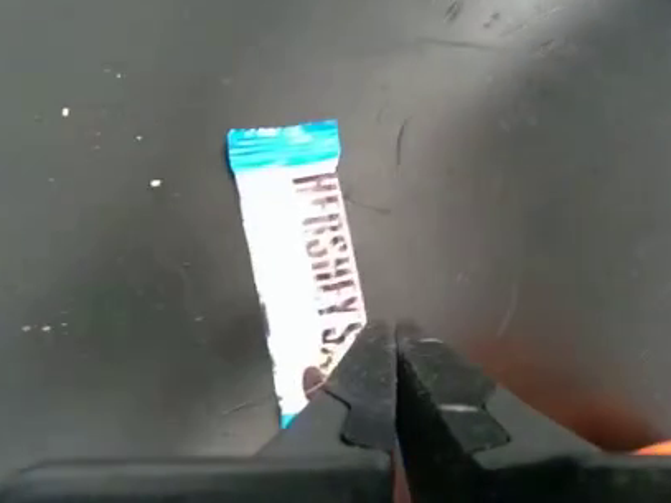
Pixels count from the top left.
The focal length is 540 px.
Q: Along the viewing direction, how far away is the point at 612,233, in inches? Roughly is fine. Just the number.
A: 8
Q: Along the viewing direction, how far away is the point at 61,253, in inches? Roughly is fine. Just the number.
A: 6
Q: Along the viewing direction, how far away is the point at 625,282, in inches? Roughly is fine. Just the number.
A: 8
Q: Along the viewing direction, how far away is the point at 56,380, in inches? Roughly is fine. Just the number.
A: 6
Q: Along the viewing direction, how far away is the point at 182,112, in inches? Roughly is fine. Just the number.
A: 6
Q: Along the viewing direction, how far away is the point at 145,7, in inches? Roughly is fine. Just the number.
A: 6
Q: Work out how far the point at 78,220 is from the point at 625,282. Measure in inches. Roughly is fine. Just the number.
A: 7
